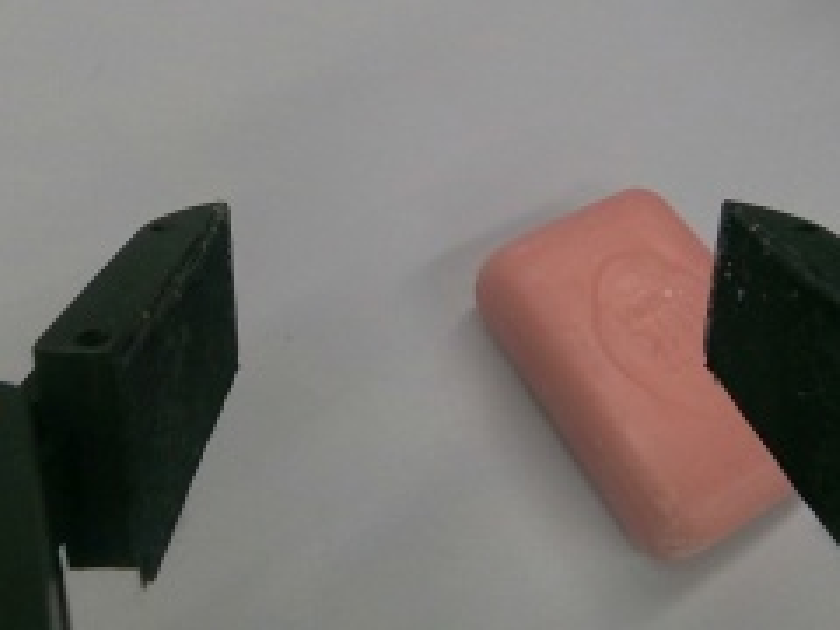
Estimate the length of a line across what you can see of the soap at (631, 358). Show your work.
True size ≈ 7.7 cm
Opposite edges: (561, 217), (722, 539)
Size in pixels = sqrt((722 - 561)^2 + (539 - 217)^2) = 360 px
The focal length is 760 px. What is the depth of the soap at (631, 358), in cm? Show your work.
Depth = focal length * true size / size in pixels = 760 * 7.7 / 360 = 16.3 cm
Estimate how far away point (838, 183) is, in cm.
23.2
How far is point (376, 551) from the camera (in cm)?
16.6
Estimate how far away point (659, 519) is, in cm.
15.1
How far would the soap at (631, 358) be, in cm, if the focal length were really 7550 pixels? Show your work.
Depth = focal length * true size / size in pixels = 7550 * 7.7 / 360 = 161.5 cm
